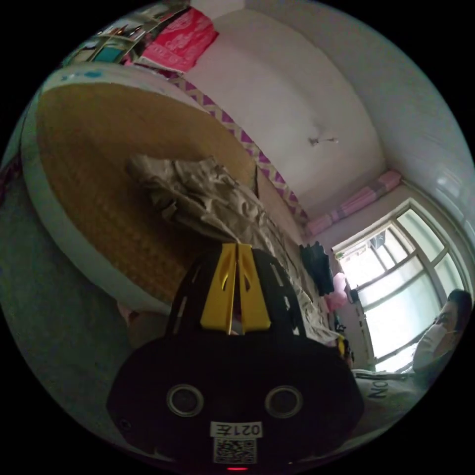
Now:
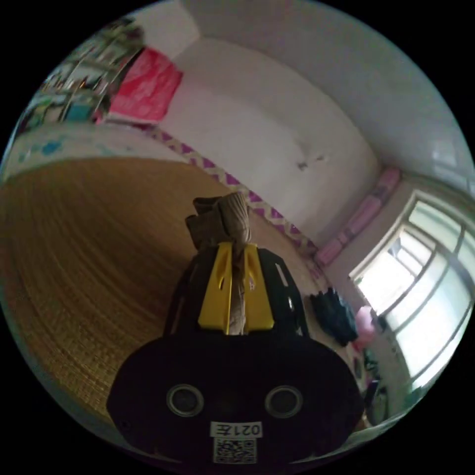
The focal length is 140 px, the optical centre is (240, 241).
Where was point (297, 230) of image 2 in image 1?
[295, 198]
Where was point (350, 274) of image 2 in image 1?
[333, 248]
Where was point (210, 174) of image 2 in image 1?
[226, 128]
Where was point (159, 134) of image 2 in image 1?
[183, 83]
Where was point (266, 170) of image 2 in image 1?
[280, 137]
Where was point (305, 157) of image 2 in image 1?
[318, 135]
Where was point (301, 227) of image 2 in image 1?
[299, 196]
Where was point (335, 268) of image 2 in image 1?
[321, 240]
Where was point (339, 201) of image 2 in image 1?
[339, 182]
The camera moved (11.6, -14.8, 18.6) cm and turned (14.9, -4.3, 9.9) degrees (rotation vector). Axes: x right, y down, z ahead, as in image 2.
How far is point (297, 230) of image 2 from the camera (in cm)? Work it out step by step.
In image 1: (295, 198)
Lens distortion: small
With the camera's turn undone = (295, 198) rotated by (-14.9, 4.3, -9.9) degrees = (299, 225)
Parallax in y = 225 - 230 = -5 px, too small to triangulate
Depth by eye ≈ 215.2 cm
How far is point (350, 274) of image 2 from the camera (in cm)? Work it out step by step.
In image 1: (333, 248)
Lens distortion: too large to triangulate
Depth by eye ≈ 160.6 cm
